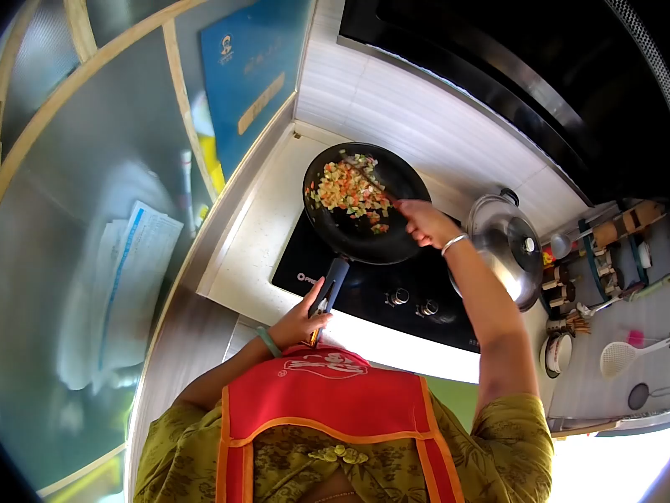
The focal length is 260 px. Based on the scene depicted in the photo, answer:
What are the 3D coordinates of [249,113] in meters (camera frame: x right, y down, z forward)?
(-0.174, -0.276, 0.445)

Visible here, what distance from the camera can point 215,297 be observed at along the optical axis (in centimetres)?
59.5

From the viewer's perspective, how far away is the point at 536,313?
2.661ft

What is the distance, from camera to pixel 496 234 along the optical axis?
0.569 metres

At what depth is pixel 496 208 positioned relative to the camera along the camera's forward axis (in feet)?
2.124

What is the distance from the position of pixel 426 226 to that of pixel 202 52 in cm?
43.4

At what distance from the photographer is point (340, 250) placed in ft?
1.766

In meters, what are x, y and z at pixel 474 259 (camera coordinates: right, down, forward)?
(0.222, 0.014, 0.369)

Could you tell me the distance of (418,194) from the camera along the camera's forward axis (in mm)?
622

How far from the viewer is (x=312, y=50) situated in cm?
51.6

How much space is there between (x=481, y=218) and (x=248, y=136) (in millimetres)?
624

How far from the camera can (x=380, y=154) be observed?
2.226 feet

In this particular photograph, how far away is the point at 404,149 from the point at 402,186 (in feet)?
0.641

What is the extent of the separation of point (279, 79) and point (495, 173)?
71.2 centimetres

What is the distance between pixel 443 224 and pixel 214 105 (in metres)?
0.420

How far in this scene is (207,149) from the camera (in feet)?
1.188

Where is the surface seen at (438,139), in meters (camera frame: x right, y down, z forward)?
(0.309, -0.331, 0.668)
